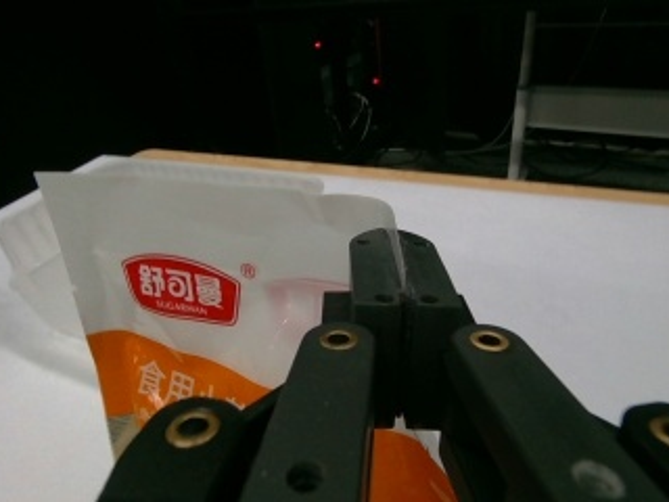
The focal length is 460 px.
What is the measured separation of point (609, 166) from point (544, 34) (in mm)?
624

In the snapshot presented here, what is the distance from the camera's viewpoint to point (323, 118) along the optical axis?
69.20 inches

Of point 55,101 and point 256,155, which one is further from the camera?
point 256,155

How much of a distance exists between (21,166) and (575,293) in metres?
1.354

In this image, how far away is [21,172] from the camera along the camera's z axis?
3.977ft

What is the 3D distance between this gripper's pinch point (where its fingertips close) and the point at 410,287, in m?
0.028

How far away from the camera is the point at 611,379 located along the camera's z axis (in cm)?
26.6

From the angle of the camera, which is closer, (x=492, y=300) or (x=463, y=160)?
(x=492, y=300)

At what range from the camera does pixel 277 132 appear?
63.41 inches

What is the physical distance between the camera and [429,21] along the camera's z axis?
4.954 feet

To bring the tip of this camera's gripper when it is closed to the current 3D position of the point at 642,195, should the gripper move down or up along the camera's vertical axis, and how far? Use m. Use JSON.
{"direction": "up", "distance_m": 0.059}

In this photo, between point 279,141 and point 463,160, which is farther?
point 463,160

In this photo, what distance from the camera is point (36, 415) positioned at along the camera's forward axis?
1.016 feet

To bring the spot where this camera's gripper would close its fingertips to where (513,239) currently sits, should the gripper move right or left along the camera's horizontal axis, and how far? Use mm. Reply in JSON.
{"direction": "right", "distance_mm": 143}

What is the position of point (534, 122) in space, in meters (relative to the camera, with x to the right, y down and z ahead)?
(0.713, -0.459, 1.594)

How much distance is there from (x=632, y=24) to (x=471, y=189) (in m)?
1.399

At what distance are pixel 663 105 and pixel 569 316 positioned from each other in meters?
1.452

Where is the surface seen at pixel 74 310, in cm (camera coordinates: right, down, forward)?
(-18.1, 4.2, 32.1)

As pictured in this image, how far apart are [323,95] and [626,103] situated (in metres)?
1.031

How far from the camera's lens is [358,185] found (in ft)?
1.710

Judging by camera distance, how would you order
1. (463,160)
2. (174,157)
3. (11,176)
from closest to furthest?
(174,157)
(11,176)
(463,160)

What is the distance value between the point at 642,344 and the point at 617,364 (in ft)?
0.088

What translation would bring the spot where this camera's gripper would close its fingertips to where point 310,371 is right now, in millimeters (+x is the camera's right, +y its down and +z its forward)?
(-16, 11, -47)

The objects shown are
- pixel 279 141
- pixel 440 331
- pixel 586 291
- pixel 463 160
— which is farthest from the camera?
pixel 463 160

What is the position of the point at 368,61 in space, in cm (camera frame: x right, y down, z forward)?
(15.5, -84.7, 202.5)

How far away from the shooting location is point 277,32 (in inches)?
57.69

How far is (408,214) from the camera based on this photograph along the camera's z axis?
1.469 ft
